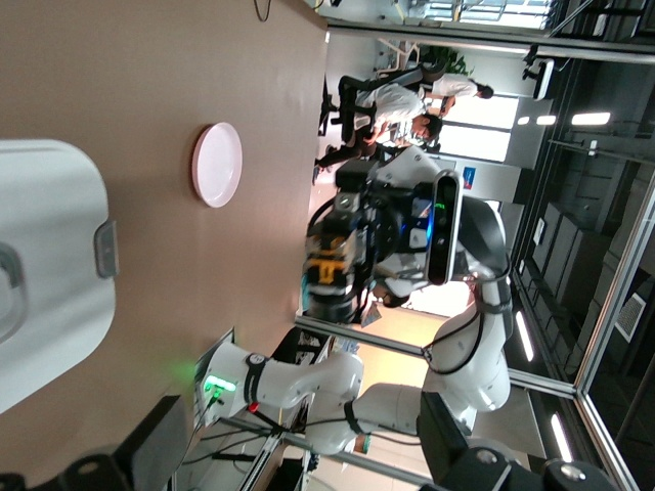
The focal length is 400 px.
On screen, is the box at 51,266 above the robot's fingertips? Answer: Yes.
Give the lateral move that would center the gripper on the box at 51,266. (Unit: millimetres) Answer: Should be 253 mm left.
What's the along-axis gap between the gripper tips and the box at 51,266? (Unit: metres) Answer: I'd say 0.209 m.
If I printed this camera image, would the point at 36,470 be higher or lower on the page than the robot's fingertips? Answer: In the camera image, the point at 36,470 appears lower than the robot's fingertips.
